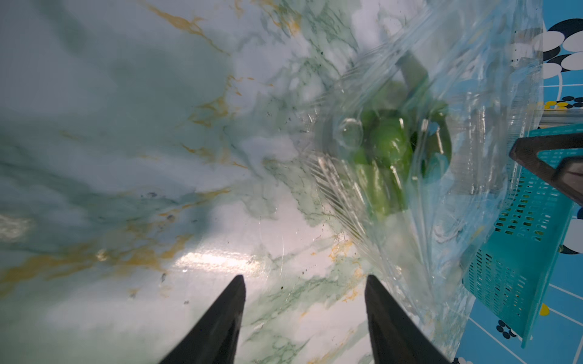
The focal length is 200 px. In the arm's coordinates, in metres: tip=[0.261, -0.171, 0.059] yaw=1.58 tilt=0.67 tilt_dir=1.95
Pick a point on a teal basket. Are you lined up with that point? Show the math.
Teal basket: pixel (507, 277)
Spot straight below the gripper: (258, 240)
Gap right in the picture ≈ 0.350 m
Gap up in the picture ≈ -0.145 m
Picture right, in the arm's axes = (cos(yaw), sin(yaw)) = (cos(1.58), sin(1.58)) = (-0.009, 1.000)
Picture up, in the arm's axes = (-sin(yaw), cos(yaw)) = (-1.000, -0.009)
Move = gap right × picture right + gap up × picture up = 0.350 × (-0.009, 1.000) + (-0.145) × (-1.000, -0.009) = (0.142, 0.351) m
Target = tip + move = (0.261, -0.171) + (0.142, 0.351) = (0.403, 0.180) m
Length of the move = √(0.142² + 0.351²) = 0.379 m
Lined up (within 0.02 m)? 0.379 ≥ 0.02, so no
